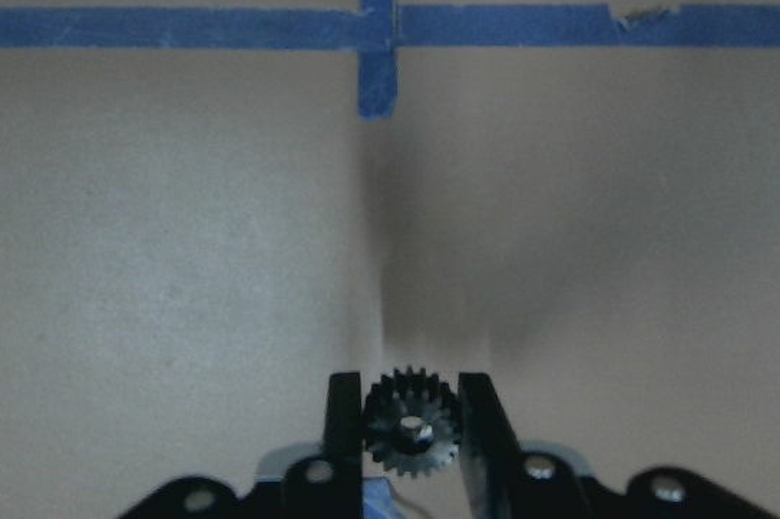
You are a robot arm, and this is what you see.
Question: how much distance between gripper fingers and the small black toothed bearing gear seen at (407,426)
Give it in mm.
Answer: The small black toothed bearing gear seen at (407,426) is 13 mm away.

